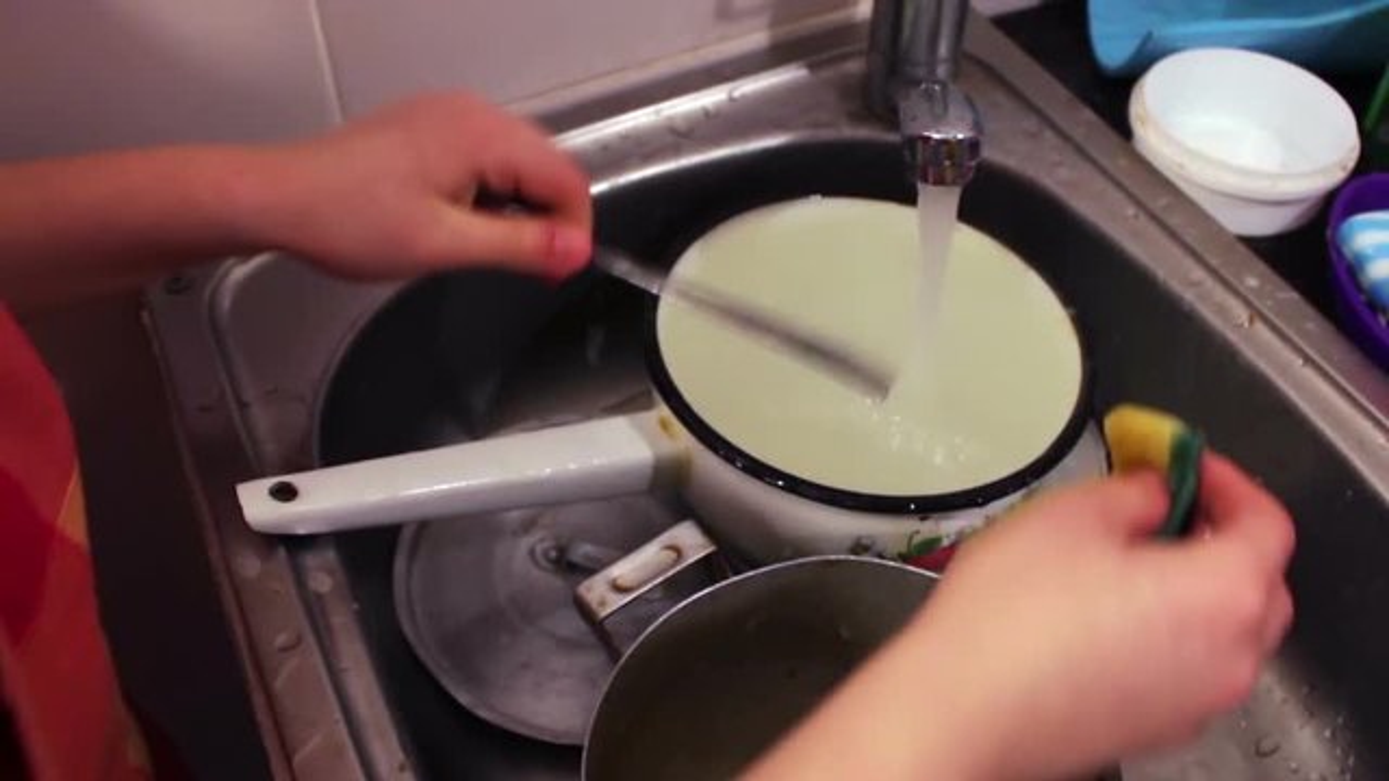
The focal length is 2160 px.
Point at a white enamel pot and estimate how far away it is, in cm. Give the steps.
Location: (680, 469)
Edge pixels: (237, 489), (1103, 469)
Span in the image = sqrt((1103 - 237)^2 + (489 - 469)^2) = 866 px
Real span: about 35.2 cm
Distance from the camera = focal length * real span / span in the image = 2160 * 35.2 / 866 = 87.8 cm
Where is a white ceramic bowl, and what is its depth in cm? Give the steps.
Location: (1244, 135)
Edge pixels: (1133, 90), (1348, 174)
Span in the image = sqrt((1348 - 1133)^2 + (174 - 90)^2) = 231 px
Real span: about 11.2 cm
Distance from the camera = focal length * real span / span in the image = 2160 * 11.2 / 231 = 104.7 cm
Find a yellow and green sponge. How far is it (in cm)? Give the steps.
Location: (1160, 454)
Edge pixels: (1123, 404), (1194, 515)
Span in the image = sqrt((1194 - 1123)^2 + (515 - 404)^2) = 132 px
Real span: about 4.4 cm
Distance from the camera = focal length * real span / span in the image = 2160 * 4.4 / 132 = 72.0 cm
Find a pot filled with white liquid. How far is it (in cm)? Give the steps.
Location: (786, 406)
Edge pixels: (246, 510), (1079, 348)
Span in the image = sqrt((1079 - 246)^2 + (510 - 348)^2) = 849 px
Real span: about 36.0 cm
Distance from the camera = focal length * real span / span in the image = 2160 * 36.0 / 849 = 91.6 cm
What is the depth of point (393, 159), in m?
0.84
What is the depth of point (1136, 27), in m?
1.08
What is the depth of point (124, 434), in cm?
103.1
